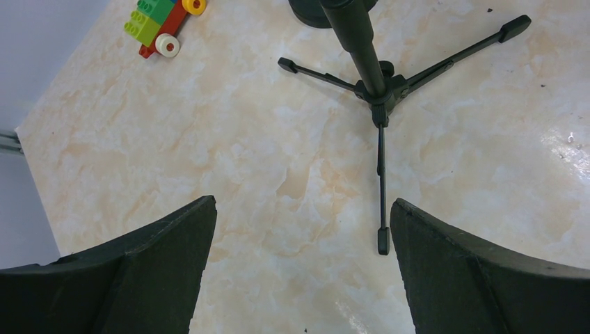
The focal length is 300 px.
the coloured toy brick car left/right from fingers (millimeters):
174 to the left
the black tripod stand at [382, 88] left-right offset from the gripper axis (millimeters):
59 to the right
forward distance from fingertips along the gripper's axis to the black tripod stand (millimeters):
102
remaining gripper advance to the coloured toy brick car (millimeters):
298
